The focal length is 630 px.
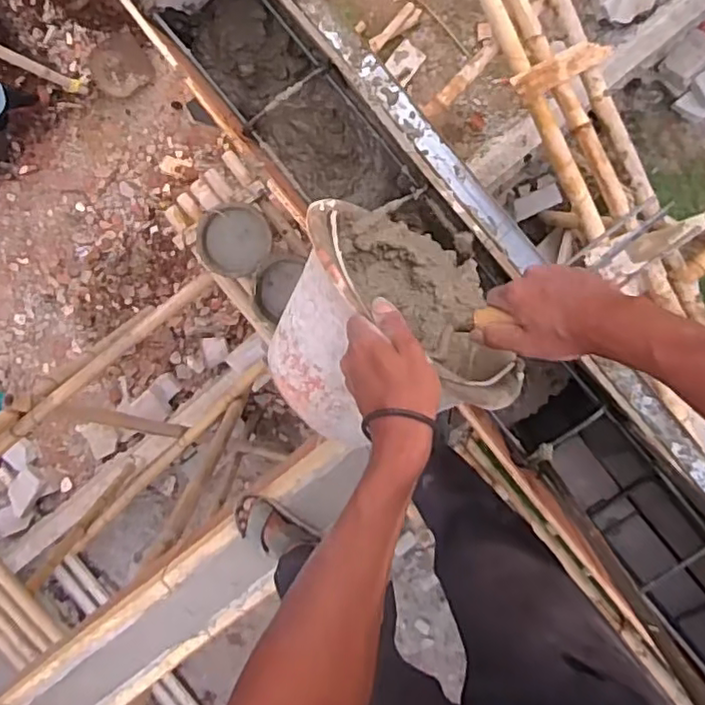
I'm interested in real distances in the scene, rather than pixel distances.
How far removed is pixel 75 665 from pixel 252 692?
53.24 inches

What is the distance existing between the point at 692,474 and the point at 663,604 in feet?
1.267

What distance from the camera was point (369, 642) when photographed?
44.3 cm

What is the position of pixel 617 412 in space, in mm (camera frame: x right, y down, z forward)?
(308, 62, 790)

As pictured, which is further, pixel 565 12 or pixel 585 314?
pixel 565 12

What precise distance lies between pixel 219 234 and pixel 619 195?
4.707 ft

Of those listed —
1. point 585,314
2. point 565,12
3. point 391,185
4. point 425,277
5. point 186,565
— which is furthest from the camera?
point 565,12

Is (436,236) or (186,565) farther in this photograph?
(186,565)

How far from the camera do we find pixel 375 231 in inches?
27.25

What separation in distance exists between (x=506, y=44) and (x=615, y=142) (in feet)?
1.689

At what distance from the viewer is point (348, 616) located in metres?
0.437

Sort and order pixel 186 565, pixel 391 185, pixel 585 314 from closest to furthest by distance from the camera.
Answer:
pixel 585 314, pixel 391 185, pixel 186 565

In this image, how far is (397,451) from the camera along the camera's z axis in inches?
17.97

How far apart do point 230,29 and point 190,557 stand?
44.03 inches

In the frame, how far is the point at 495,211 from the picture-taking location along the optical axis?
2.341 ft

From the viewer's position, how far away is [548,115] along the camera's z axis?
2156mm

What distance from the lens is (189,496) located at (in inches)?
106.41

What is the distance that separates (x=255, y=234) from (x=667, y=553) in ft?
5.090

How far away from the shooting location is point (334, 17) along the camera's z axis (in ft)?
2.154

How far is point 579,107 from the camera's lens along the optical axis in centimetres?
213.8

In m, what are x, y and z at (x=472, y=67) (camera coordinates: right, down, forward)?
(0.423, -1.005, 2.120)

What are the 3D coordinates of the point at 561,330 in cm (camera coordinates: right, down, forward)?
(16.4, -2.2, 51.8)

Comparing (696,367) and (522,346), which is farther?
(522,346)
